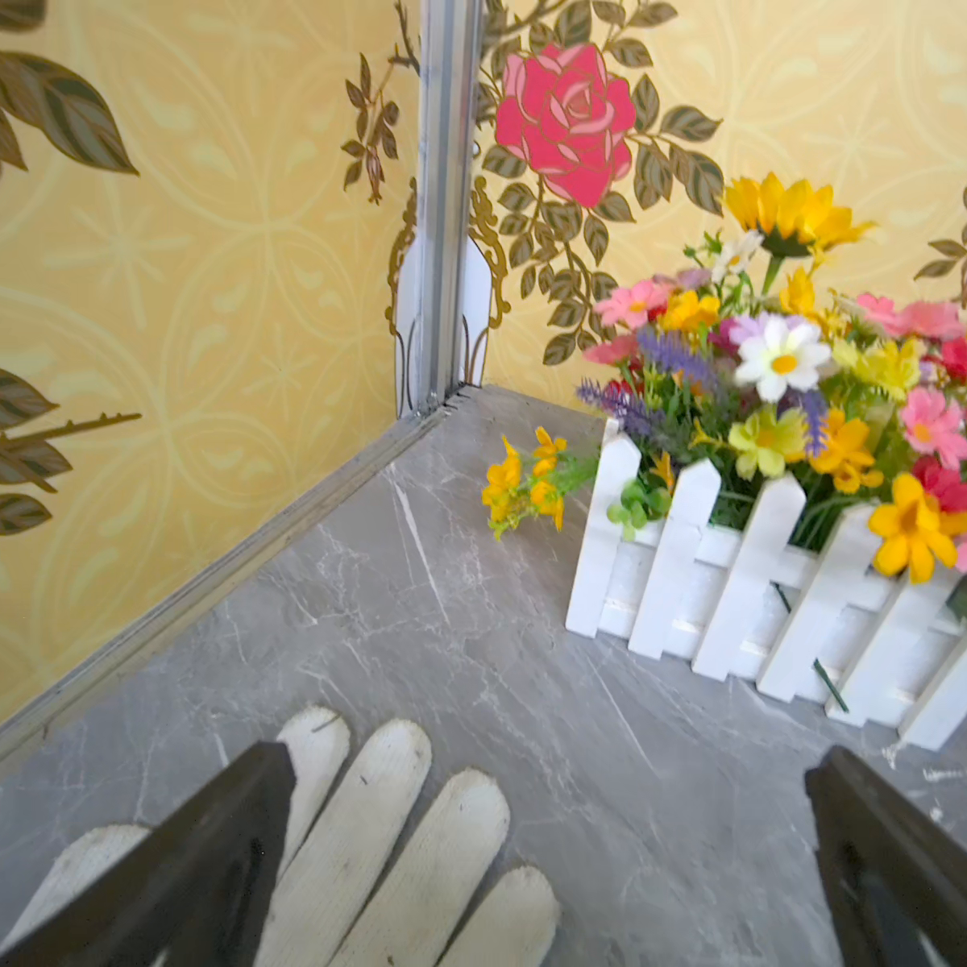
<question>Tell me whether the white glove located at (371,836) is above or below the gripper axis in the wrist view, and how far.
[A] 0.12 metres up
[B] 0.12 metres down</question>
<answer>B</answer>
<question>how far is the white glove located at (371,836) off the gripper centerline, left or right?
[A] 0.06 metres left
[B] 0.06 metres right</question>
<answer>A</answer>
<question>Is the gripper going to be short of the white glove located at (371,836) even after moving 0.1 metres in the direction it points?
[A] No
[B] Yes</question>
<answer>A</answer>
